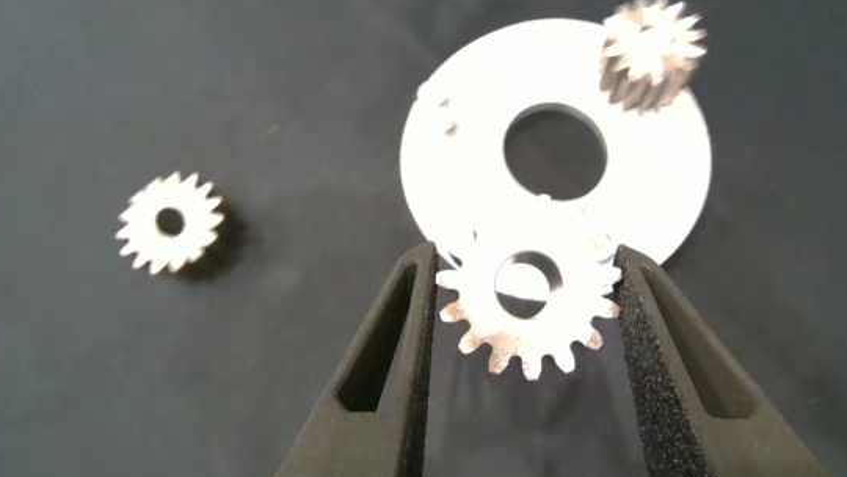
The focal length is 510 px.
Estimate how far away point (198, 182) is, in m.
0.24
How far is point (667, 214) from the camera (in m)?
0.23
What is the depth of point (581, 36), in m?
0.25
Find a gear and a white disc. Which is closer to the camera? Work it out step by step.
Gear: at (173, 217), depth ≈ 21.5 cm
White disc: at (524, 71), depth ≈ 24.5 cm
Comparison: 21.5 < 24.5
Answer: gear
